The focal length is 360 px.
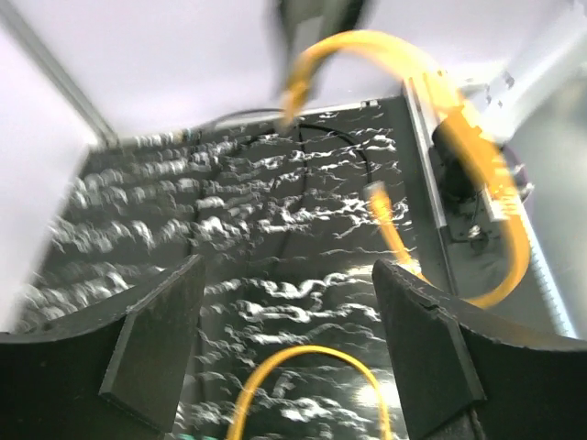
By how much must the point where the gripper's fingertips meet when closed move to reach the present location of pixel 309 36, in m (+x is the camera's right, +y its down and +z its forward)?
(0.009, -0.116, 0.034)

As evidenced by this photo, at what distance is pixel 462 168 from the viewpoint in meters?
0.503

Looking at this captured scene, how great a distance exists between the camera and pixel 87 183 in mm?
786

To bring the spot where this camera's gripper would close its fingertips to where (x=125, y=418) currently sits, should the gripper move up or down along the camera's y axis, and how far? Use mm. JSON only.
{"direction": "down", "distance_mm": 26}

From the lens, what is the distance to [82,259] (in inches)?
26.52

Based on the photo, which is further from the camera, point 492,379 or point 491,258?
point 491,258

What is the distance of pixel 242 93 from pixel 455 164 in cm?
50.1

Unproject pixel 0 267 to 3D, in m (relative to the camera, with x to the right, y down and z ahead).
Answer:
(-0.517, 0.077, 0.621)

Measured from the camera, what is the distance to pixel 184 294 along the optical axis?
0.124 metres

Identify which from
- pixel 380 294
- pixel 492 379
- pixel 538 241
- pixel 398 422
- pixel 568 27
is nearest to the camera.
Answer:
pixel 492 379

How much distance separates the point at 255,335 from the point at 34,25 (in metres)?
0.706

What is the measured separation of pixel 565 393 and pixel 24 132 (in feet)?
2.852

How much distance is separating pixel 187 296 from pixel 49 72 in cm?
84.1

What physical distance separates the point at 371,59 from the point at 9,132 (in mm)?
714

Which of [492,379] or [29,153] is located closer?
[492,379]

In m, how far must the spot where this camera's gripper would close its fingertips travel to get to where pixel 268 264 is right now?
0.450

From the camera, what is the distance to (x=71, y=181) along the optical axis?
31.34 inches

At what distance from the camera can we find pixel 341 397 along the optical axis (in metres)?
0.468

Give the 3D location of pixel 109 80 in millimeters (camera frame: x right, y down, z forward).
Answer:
(-403, -311, 769)

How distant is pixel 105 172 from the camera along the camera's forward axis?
79.4 cm

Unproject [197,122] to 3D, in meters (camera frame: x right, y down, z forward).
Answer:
(-0.230, -0.239, 0.842)

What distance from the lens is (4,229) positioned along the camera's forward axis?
2.072 ft

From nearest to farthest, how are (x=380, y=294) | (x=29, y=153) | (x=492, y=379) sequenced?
(x=492, y=379), (x=380, y=294), (x=29, y=153)

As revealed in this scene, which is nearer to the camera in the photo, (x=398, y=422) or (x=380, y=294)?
(x=380, y=294)

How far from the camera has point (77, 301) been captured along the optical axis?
2.053 ft

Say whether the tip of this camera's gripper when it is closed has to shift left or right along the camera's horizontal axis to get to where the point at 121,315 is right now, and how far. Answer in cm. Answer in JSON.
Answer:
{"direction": "left", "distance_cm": 4.0}

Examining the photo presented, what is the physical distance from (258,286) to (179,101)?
1.627 ft
